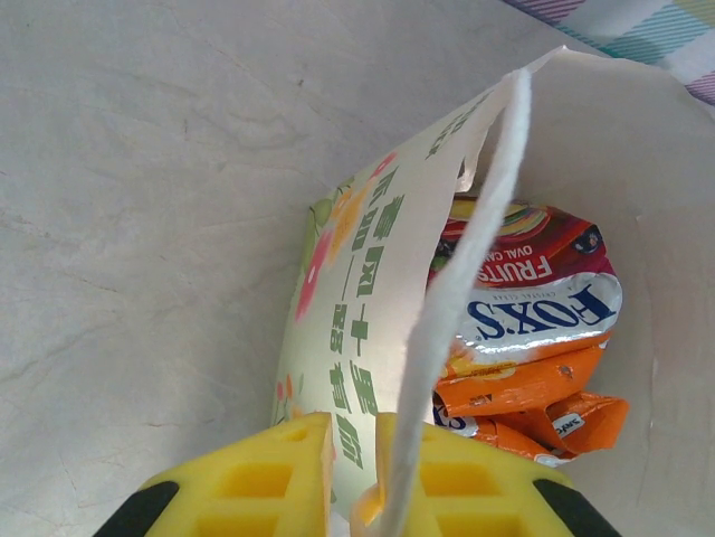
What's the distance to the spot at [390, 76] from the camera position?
443mm.
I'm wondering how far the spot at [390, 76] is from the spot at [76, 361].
375mm.
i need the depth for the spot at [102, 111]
330mm.
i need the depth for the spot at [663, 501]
203mm.
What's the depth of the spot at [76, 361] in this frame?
304mm.
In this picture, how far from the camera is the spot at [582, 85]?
173mm.
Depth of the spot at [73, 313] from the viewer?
306mm.
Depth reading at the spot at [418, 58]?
461mm.
